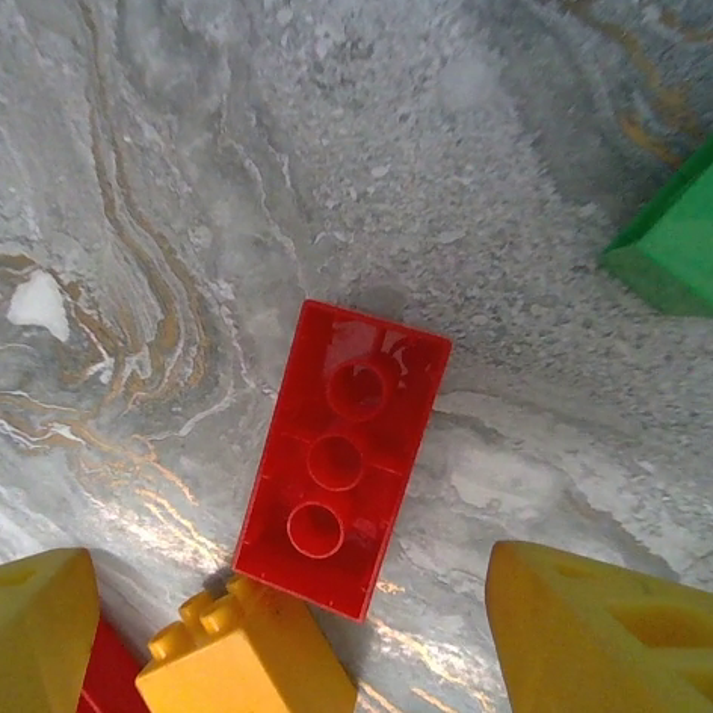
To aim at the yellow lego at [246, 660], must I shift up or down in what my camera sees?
Down

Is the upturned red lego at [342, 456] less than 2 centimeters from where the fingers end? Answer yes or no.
No

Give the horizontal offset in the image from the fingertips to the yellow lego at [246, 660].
Left 0.9 centimeters

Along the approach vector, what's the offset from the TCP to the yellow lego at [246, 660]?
1.5 centimeters

